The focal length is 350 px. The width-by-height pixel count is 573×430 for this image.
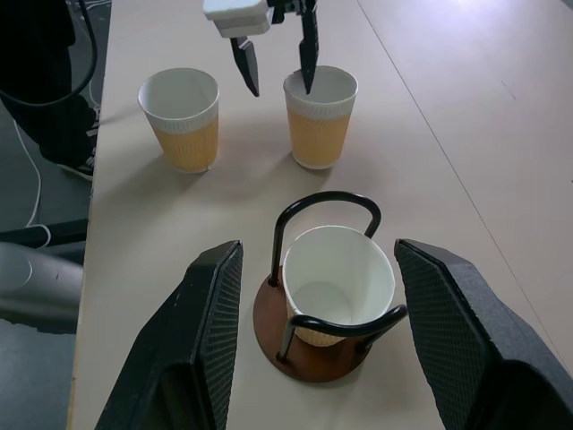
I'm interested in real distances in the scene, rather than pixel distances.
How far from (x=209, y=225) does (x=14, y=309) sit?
281mm

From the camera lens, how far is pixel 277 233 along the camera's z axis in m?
0.235

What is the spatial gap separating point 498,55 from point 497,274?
38.8cm

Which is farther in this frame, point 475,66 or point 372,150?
point 475,66

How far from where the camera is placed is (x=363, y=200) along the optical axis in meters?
0.225

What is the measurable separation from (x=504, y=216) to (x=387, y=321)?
0.275 meters

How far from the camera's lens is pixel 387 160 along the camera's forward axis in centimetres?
41.2

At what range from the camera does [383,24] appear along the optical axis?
0.570 m

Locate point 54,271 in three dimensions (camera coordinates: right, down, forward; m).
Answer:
(-0.293, 0.073, 0.450)

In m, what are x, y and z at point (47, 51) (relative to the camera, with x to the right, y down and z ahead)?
(-0.614, -0.428, 0.915)

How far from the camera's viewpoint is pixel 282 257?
1.090 feet

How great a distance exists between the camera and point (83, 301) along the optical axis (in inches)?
11.90

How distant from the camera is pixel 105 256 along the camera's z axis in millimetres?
326

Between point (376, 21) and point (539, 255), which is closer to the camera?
point (539, 255)

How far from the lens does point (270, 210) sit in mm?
364

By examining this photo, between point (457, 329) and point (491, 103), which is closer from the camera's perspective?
point (457, 329)

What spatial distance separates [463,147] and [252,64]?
0.273 meters
